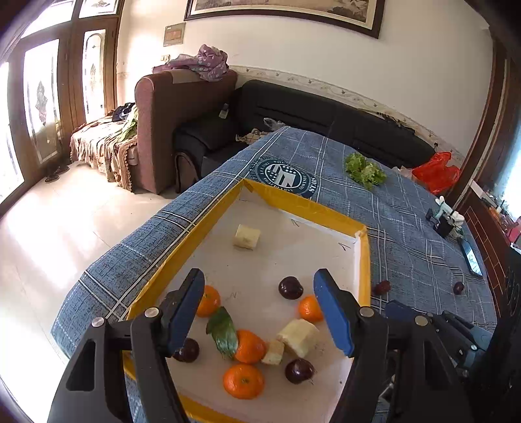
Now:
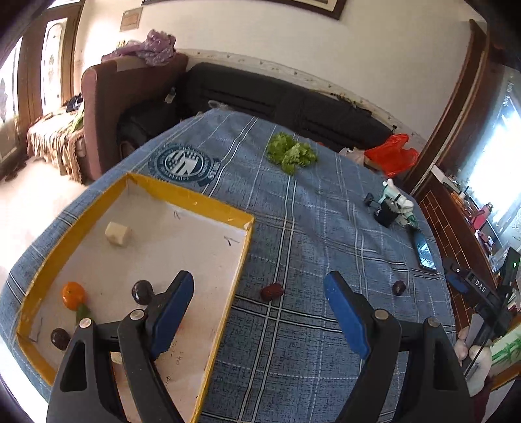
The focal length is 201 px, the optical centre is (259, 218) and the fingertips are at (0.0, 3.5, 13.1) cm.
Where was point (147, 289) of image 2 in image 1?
[297, 285]
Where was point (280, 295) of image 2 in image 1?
[387, 291]
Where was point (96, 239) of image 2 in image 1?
[214, 243]
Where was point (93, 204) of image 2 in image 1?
[214, 206]
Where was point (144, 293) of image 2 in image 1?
[294, 287]
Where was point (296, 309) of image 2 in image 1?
[397, 302]
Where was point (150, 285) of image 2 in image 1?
[297, 281]
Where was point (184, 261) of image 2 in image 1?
[313, 262]
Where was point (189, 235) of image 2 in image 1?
[310, 240]
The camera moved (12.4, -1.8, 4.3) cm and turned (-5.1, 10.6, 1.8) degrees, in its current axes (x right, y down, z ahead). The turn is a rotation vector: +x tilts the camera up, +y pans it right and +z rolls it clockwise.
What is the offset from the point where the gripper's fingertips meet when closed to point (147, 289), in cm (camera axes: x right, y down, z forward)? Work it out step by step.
Match in image 1: (297, 285)
Lens distortion: too large to triangulate
Depth ≈ 18.7 cm
Right of the camera ≈ -12.4 cm
Down from the camera ≈ 7.8 cm
Offset = (right, down, depth) − fingertips = (-12.4, 7.8, 18.7) − (0.0, 3.5, 13.1) = (-12.4, 4.3, 5.6) cm
If I closed now, would that point be between the fingertips? no
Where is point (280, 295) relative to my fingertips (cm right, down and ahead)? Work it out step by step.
Match in image 1: (387, 291)
Lens distortion: too large to triangulate
Depth ≈ 24.5 cm
Right of the camera ≈ 2.7 cm
Down from the camera ≈ 9.9 cm
Offset = (right, down, depth) − fingertips = (2.7, 9.9, 24.5) − (0.0, 3.5, 13.1) = (2.7, 6.4, 11.4) cm
If I closed now, would that point be between the fingertips? no
